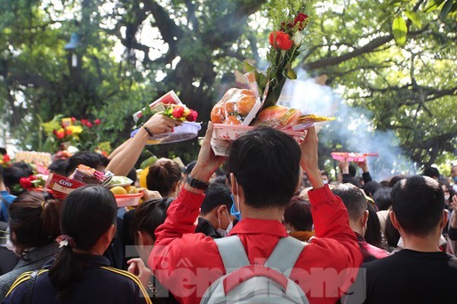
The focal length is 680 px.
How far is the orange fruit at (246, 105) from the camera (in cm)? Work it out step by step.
Edge pixels: (245, 95), (245, 116)
Physical size ≈ 8.1 cm
Size in the image = 116 − 95 = 21 px
Depth = focal length × physical size / size in the image = 680 × 8.1 / 21 = 262.3 cm
